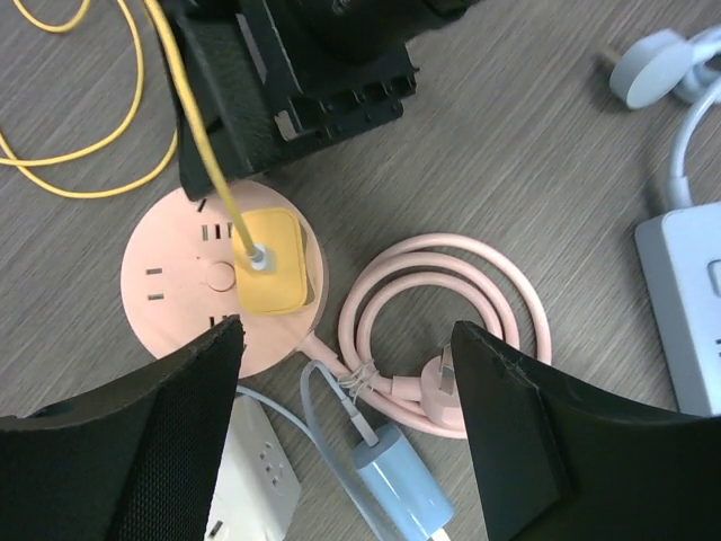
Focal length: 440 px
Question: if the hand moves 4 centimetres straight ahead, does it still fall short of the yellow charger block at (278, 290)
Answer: no

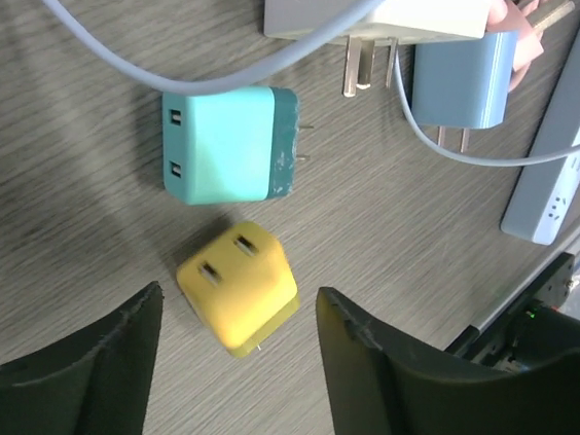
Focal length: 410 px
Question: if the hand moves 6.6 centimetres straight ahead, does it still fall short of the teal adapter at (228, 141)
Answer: no

